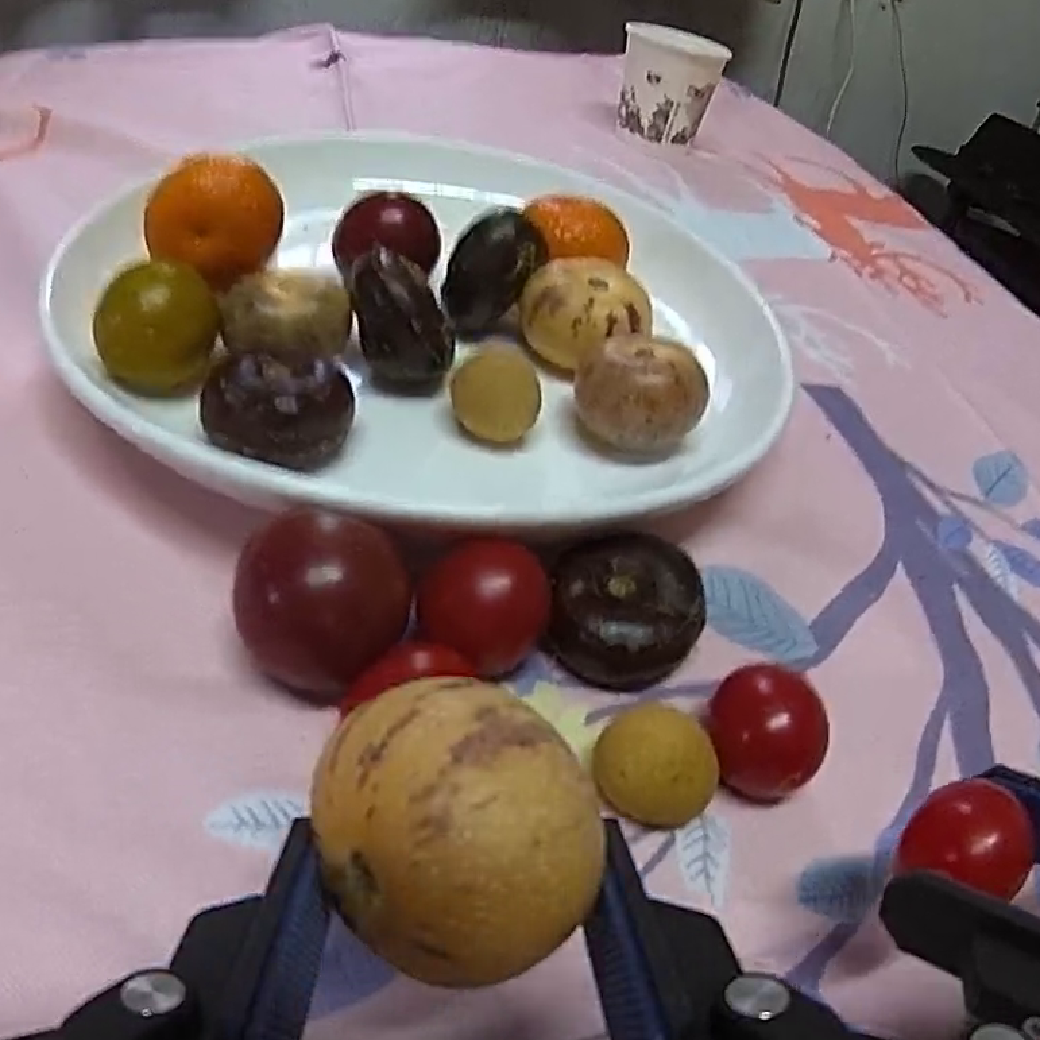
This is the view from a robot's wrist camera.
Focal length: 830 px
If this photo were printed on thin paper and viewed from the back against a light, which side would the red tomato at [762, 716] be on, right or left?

left

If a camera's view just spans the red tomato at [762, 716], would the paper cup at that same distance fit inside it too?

no

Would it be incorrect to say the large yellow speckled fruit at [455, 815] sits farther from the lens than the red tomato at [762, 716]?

yes

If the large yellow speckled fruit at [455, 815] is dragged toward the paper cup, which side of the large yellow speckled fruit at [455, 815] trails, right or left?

left

